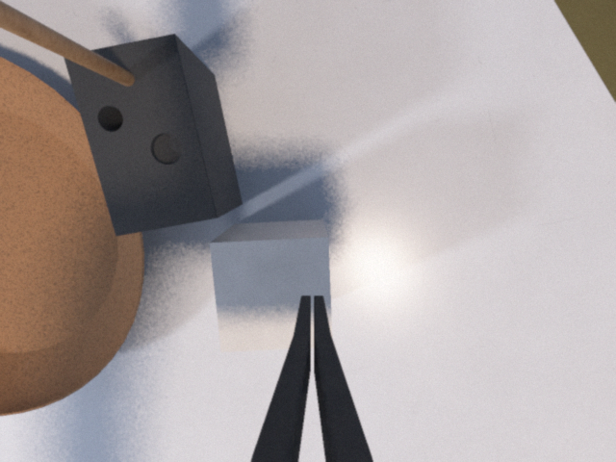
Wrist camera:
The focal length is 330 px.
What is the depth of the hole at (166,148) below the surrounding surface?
About 0.003 m
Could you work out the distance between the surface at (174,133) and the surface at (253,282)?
About 0.079 m
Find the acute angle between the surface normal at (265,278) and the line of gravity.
About 0°
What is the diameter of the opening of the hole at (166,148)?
About 0.014 m
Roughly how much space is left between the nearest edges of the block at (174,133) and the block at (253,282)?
About 0.012 m
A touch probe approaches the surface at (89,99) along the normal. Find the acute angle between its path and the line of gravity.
About 0°
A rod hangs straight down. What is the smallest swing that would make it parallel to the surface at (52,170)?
About 90°
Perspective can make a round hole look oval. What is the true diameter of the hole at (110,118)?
About 0.011 m
